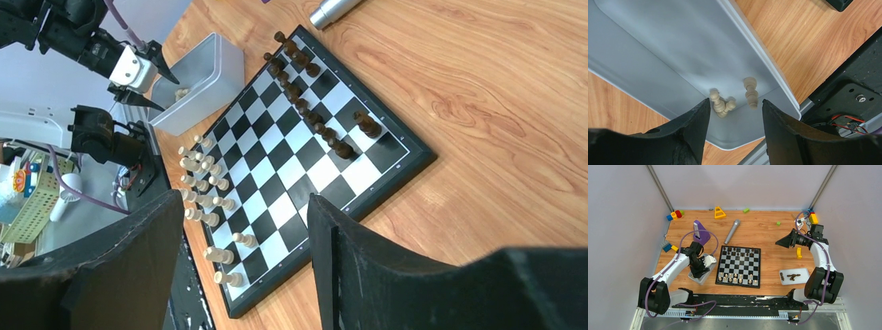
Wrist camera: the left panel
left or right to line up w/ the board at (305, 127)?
right
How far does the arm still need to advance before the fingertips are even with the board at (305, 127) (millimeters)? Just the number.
208
